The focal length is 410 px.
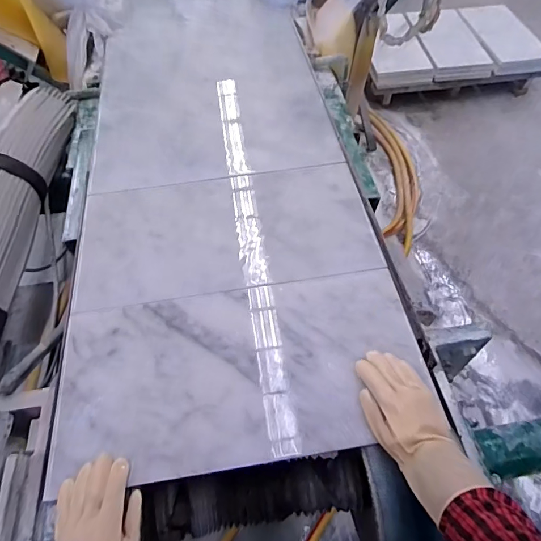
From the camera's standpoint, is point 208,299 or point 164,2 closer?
point 208,299

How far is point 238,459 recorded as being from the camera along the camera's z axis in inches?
23.40

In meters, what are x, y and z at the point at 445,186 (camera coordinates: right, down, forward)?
(0.873, -0.418, 2.029)

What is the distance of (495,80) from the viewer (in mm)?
2297

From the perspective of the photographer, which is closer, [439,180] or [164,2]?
[164,2]

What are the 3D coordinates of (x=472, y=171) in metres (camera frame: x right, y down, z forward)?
(1.043, -0.511, 2.097)

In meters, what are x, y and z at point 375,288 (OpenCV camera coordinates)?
(0.198, 0.035, 0.766)

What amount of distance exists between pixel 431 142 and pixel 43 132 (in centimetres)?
184.2

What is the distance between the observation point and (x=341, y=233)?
84.1cm

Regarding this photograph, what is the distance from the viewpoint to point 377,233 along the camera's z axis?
83.7cm

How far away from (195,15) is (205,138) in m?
0.66

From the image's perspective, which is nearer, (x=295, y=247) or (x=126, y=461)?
(x=126, y=461)

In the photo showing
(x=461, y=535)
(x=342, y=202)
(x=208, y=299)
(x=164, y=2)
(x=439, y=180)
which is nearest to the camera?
(x=461, y=535)

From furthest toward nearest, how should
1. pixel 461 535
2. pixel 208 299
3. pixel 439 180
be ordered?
pixel 439 180 > pixel 208 299 > pixel 461 535

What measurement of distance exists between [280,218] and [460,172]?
5.261 feet

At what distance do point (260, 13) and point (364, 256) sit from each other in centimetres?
107.5

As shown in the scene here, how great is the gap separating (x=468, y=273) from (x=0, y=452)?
1678mm

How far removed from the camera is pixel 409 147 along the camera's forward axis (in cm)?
213.9

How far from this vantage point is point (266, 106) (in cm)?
112.4

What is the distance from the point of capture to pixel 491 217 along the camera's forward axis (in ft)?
6.39

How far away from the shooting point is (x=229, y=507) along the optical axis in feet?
2.20

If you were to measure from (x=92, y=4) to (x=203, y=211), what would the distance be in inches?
35.75

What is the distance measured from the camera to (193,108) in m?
1.10
